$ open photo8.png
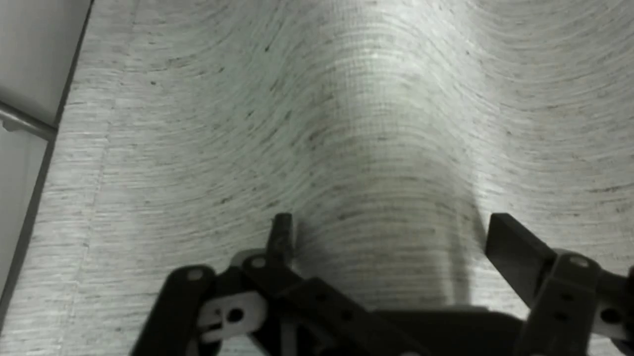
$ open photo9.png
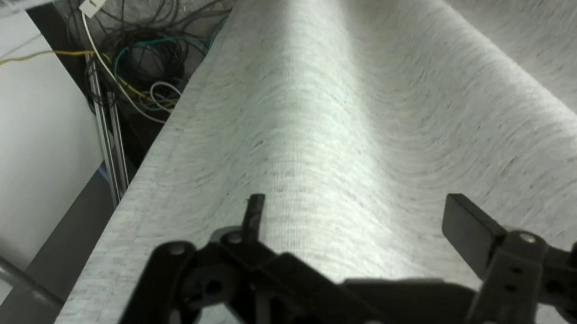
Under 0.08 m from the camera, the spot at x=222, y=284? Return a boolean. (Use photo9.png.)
False

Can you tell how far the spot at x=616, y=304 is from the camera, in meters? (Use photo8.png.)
Looks like 0.111 m.

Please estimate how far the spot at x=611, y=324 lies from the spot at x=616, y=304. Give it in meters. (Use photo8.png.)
About 0.008 m, straight-line.

